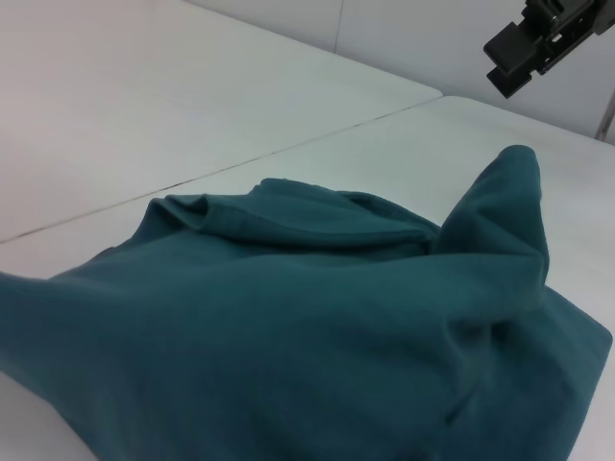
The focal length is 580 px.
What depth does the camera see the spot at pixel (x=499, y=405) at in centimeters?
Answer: The spot at pixel (x=499, y=405) appears at a camera distance of 26.8 cm.
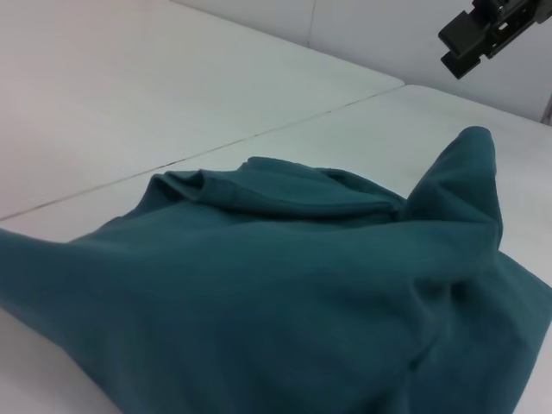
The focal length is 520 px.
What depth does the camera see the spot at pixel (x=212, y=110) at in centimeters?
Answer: The spot at pixel (x=212, y=110) appears at a camera distance of 56.4 cm.
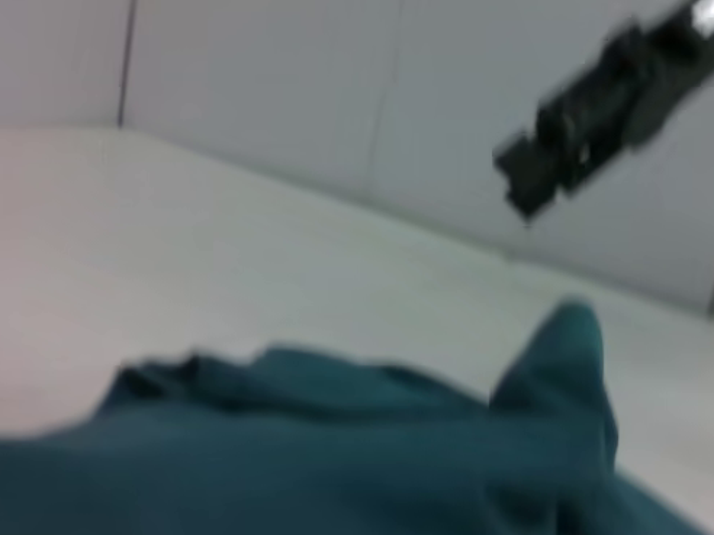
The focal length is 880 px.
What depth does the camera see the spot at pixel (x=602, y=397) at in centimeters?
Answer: The spot at pixel (x=602, y=397) appears at a camera distance of 32.2 cm.
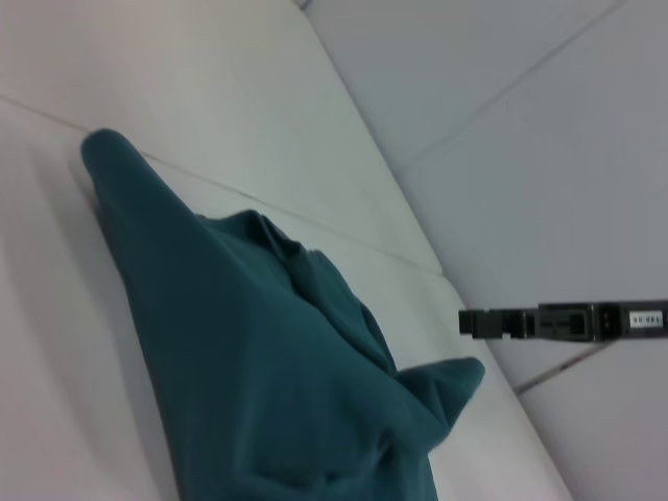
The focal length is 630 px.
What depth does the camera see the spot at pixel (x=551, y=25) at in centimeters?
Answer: The spot at pixel (x=551, y=25) appears at a camera distance of 93.0 cm.
